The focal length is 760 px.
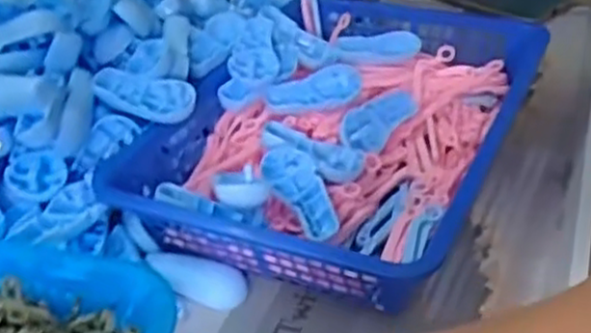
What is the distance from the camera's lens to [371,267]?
37.4 cm

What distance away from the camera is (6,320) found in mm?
400

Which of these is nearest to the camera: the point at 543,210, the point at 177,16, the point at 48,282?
the point at 48,282

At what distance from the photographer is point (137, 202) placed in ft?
1.44

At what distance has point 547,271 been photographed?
0.45m

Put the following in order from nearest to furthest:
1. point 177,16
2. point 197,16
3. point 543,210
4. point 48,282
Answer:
point 48,282 < point 543,210 < point 177,16 < point 197,16

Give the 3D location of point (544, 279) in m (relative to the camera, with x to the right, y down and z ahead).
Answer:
(0.148, 0.067, 0.443)

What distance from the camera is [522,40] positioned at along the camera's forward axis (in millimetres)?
564

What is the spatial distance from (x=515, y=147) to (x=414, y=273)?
21.2cm

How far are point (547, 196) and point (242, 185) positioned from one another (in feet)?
0.69

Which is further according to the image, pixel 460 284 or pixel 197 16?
pixel 197 16

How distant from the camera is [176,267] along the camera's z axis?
0.46 metres

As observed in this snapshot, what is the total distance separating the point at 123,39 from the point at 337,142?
0.16 meters

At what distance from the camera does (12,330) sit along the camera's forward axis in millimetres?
397

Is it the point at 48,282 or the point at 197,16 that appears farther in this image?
the point at 197,16

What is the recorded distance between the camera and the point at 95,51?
0.54 metres

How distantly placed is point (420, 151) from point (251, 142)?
0.392ft

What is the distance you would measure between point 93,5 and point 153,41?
2.46 inches

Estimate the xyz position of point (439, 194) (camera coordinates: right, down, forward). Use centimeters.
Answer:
(9.2, 1.8, 48.5)

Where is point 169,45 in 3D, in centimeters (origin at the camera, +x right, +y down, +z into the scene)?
(-8.5, -8.1, 52.3)

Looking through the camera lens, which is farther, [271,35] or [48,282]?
[271,35]

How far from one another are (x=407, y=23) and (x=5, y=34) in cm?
29.5

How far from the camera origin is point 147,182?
1.616ft
